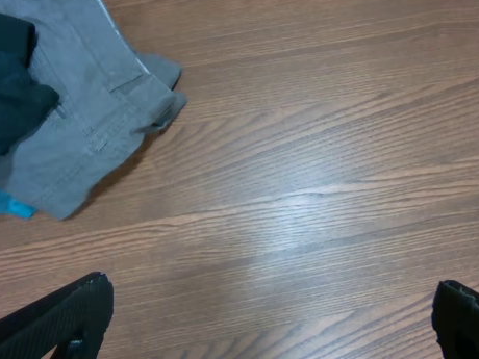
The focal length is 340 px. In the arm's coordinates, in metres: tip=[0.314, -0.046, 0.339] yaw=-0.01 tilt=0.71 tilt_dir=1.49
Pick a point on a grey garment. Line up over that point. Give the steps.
Grey garment: pixel (120, 104)
Where the gripper would land: (254, 267)
Error right in the picture ≈ -0.161 m
Error up in the picture ≈ 0.178 m
Picture right, in the arm's axes = (cos(yaw), sin(yaw)) = (cos(-0.01), sin(-0.01)) = (1.000, -0.010)
Picture up, in the arm's axes = (-sin(yaw), cos(yaw)) = (0.010, 1.000)
Move = error right × picture right + error up × picture up = -0.161 × (1.000, -0.010) + 0.178 × (0.010, 1.000) = (-0.159, 0.180) m
New position = tip + move = (0.314, -0.046) + (-0.159, 0.180) = (0.155, 0.134) m
Distance to move = √((-0.159)² + 0.180²) = 0.240 m
Already lined up (within 0.02 m)? 0.240 ≥ 0.02, so no
